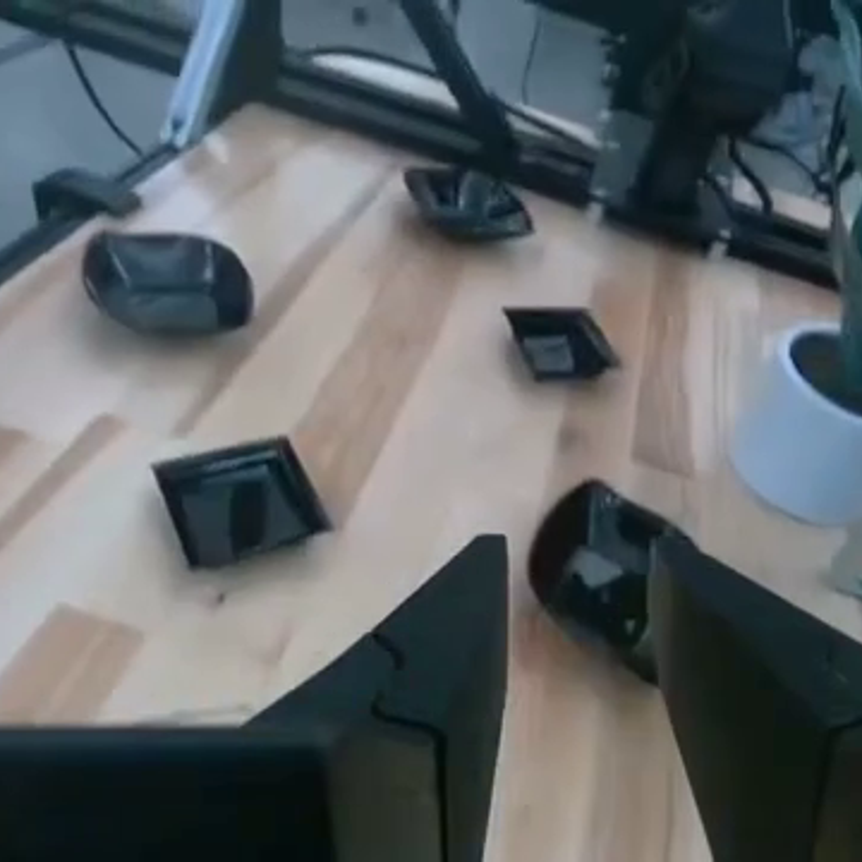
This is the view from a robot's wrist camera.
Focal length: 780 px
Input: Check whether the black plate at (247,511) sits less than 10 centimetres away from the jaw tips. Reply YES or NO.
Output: NO
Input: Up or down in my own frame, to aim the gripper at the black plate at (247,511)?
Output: down
